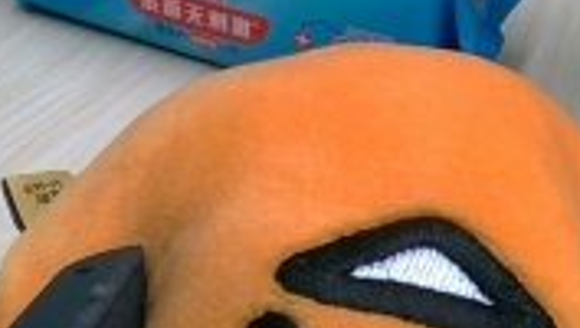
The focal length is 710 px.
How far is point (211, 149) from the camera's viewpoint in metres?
0.093

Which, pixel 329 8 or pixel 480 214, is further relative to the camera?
pixel 329 8

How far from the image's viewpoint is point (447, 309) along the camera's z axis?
7.7 cm

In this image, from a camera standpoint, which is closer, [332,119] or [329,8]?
[332,119]

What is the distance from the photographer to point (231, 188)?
88 millimetres

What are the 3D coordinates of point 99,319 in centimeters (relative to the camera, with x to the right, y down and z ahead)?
(-2.1, 1.7, 7.7)

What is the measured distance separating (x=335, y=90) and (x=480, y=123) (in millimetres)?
19

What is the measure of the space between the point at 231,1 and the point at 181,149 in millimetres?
192

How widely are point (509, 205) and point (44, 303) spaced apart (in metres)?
0.055

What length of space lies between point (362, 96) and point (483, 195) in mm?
20

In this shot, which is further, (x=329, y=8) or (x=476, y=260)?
(x=329, y=8)

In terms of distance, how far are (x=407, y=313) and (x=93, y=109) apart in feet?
0.698

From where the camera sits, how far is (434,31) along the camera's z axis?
0.262 meters

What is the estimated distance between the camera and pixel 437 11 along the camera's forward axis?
258mm

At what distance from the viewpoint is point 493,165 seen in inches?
3.42

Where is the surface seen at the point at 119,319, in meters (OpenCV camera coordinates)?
(-0.020, 0.018, 0.082)

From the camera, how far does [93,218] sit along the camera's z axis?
0.100m

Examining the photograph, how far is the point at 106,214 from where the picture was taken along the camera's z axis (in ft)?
0.326

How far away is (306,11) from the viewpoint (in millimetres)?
271

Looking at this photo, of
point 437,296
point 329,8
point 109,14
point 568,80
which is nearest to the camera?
point 437,296

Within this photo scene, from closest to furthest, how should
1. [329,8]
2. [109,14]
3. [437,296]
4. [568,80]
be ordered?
[437,296], [329,8], [109,14], [568,80]

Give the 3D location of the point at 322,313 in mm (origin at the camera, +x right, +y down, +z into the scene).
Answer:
(4, 16, 76)

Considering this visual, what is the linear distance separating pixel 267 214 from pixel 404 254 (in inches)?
0.65
